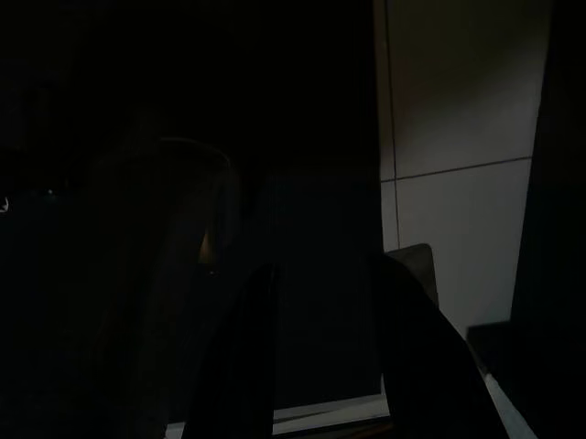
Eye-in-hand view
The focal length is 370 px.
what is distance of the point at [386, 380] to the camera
Around 7.6 centimetres.
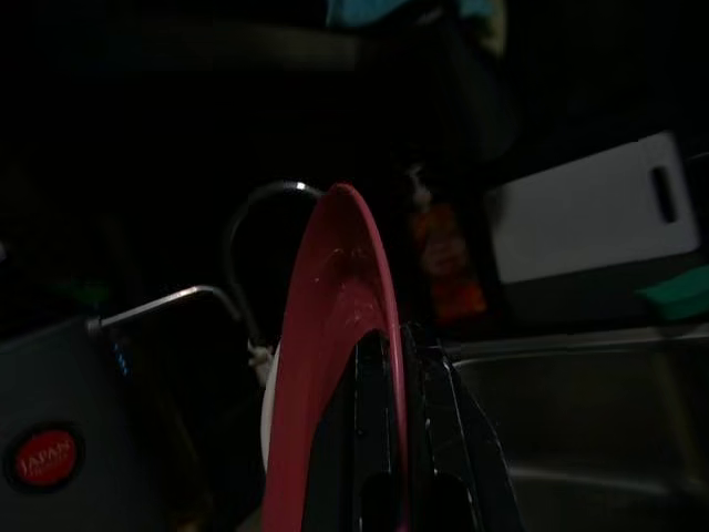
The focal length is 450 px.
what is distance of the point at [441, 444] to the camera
Around 6.9 centimetres.
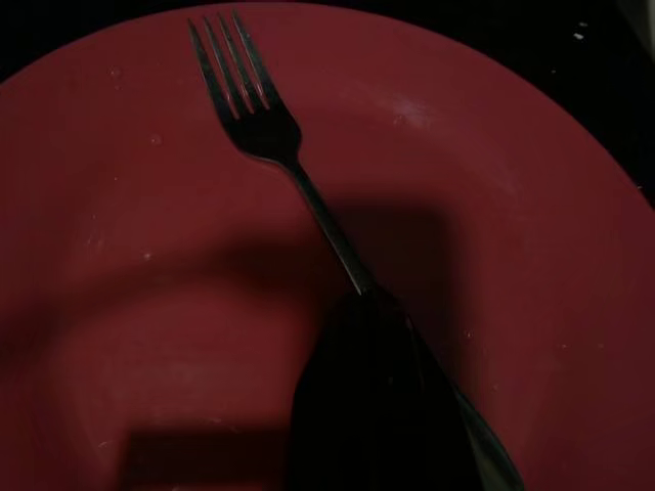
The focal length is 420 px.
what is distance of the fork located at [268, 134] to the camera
Around 12.7 centimetres.
